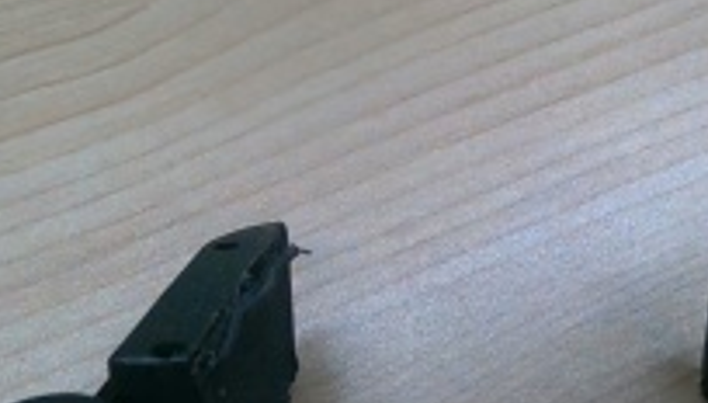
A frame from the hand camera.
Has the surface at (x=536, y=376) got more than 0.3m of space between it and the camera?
No

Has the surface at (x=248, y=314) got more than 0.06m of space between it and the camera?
Yes

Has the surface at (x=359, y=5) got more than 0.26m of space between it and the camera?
No

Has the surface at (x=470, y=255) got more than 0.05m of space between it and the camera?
Yes

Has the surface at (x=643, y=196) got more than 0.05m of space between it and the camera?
Yes

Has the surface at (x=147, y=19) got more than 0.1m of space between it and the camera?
Yes

